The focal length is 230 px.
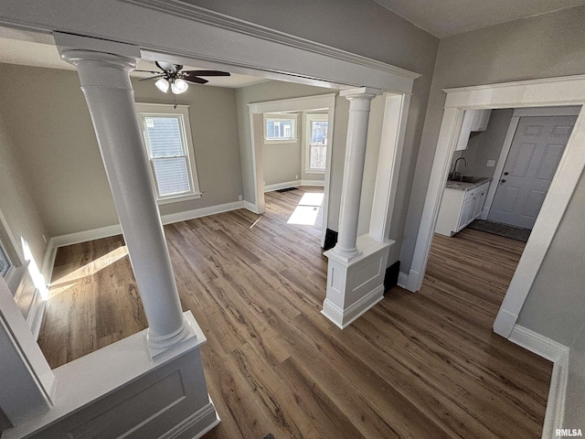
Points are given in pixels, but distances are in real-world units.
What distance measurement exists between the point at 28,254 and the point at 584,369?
479 centimetres

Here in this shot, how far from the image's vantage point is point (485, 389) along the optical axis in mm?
1754

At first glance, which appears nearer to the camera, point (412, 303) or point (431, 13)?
point (431, 13)

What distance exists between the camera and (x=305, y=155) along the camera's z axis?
7.30 metres

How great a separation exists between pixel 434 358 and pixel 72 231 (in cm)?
515

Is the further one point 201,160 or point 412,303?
point 201,160

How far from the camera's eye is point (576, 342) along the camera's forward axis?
1.81 metres

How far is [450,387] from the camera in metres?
1.76

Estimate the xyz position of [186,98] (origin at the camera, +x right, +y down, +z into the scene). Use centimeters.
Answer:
(-189, -217, 420)

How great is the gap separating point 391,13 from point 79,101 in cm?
417

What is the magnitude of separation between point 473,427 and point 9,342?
247cm

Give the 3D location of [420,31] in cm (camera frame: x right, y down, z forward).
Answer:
(104, -152, 190)

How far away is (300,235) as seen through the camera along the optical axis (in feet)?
13.9

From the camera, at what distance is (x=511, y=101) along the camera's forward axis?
1821 millimetres

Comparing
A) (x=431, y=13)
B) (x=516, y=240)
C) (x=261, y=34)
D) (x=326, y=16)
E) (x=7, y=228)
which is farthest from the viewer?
(x=516, y=240)

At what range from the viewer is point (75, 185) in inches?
142

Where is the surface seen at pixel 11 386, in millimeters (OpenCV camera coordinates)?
(-1051, 624, 877)

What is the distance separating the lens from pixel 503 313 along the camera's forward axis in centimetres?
216

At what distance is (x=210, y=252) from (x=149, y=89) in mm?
2877

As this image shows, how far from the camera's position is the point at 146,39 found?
2.74 feet

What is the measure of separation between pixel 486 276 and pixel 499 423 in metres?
2.03

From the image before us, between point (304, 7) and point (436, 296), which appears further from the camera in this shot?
point (436, 296)

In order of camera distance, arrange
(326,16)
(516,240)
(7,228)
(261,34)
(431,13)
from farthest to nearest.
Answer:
(516,240), (7,228), (431,13), (326,16), (261,34)
